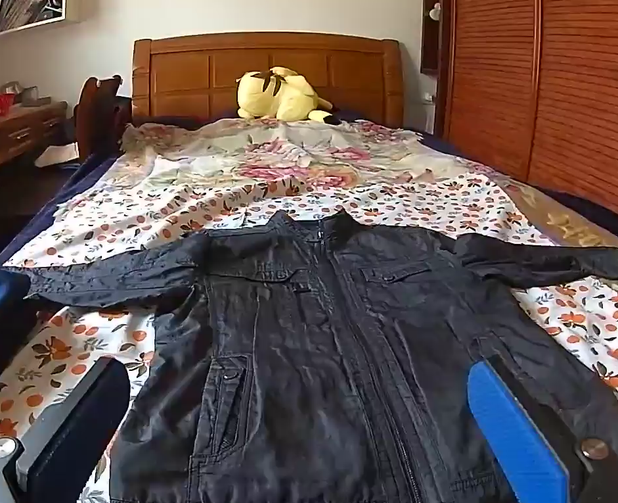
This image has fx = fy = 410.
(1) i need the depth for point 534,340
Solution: 42.3 centimeters.
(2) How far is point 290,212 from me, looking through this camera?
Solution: 85.6 centimeters.
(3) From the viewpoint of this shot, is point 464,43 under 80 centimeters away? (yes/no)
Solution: No.
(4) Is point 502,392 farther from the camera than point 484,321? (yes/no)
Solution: No.
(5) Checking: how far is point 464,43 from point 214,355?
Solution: 167.3 centimeters.
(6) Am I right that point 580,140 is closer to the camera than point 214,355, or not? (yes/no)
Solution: No.
